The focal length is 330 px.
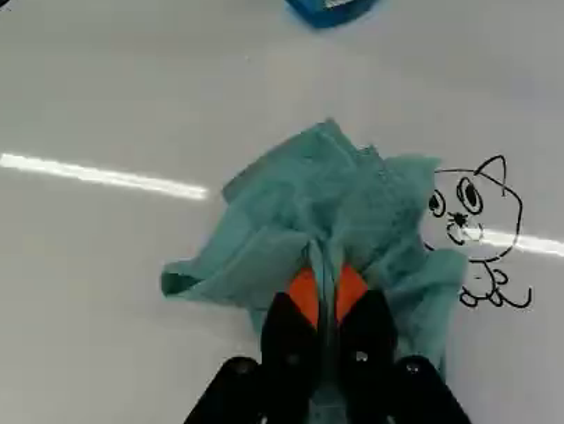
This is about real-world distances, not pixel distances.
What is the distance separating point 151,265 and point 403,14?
1.031ft

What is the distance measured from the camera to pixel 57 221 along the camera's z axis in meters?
0.27

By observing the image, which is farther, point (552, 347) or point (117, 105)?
point (117, 105)

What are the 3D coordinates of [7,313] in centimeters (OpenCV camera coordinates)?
(-18.2, 6.8, 24.1)

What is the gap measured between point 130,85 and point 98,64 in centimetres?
4.2

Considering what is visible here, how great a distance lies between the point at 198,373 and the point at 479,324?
18.2cm

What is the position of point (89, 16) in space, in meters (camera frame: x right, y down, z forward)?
(-0.184, -0.190, 0.351)

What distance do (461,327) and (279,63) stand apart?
0.26 meters

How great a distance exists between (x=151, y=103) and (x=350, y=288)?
247 millimetres

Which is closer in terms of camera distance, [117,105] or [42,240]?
[42,240]

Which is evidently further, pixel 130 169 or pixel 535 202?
pixel 130 169

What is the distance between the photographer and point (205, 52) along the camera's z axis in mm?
317

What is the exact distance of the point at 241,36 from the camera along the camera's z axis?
32.0 centimetres

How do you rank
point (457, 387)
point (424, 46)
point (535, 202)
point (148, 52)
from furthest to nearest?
1. point (148, 52)
2. point (424, 46)
3. point (535, 202)
4. point (457, 387)

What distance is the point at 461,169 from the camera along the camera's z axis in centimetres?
24.3

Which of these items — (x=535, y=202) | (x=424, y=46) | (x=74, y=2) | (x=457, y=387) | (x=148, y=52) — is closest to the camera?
(x=457, y=387)

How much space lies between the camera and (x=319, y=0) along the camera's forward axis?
290 mm

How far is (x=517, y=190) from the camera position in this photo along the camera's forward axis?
23.1cm

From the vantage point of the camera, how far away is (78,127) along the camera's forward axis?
298 millimetres

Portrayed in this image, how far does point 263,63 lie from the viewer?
0.30 meters

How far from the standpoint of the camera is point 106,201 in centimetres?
26.7

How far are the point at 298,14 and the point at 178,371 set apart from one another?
319mm

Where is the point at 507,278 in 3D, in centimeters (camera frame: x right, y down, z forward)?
(15.4, 4.5, 20.7)
